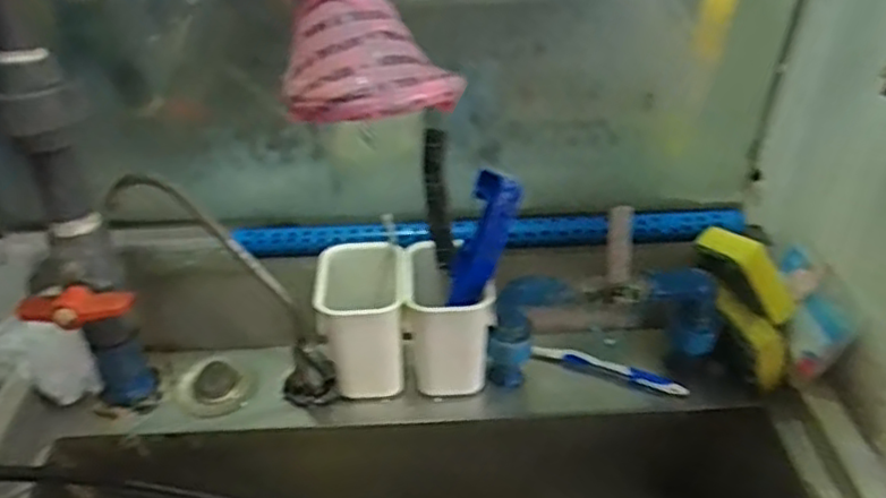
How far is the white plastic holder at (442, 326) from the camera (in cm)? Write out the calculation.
Endpoints: (431, 241), (431, 396)
Physical size ≈ 13.6 cm
Size in the image = 396 - 241 = 155 px
Focal length ≈ 740 px
Distance from the camera = focal length · physical size / size in the image = 740 · 13.6 / 155 = 64.9 cm
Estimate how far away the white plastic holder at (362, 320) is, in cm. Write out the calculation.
Endpoints: (355, 243), (359, 399)
Physical size ≈ 13.6 cm
Size in the image = √((359 - 355)² + (399 - 243)²) = 156 px
Distance from the camera = focal length · physical size / size in the image = 740 · 13.6 / 156 = 64.5 cm
